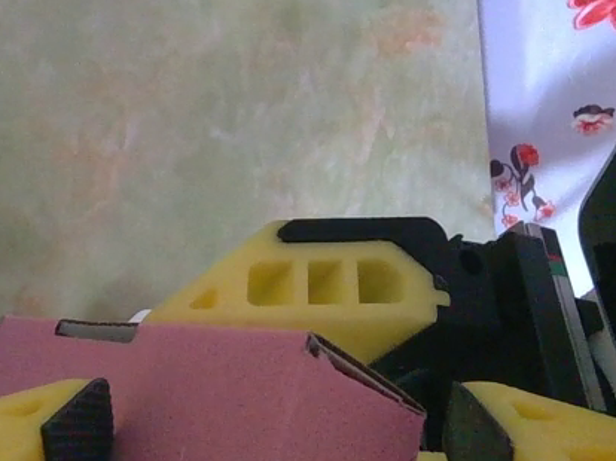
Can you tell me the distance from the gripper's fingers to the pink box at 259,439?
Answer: 1.5cm.
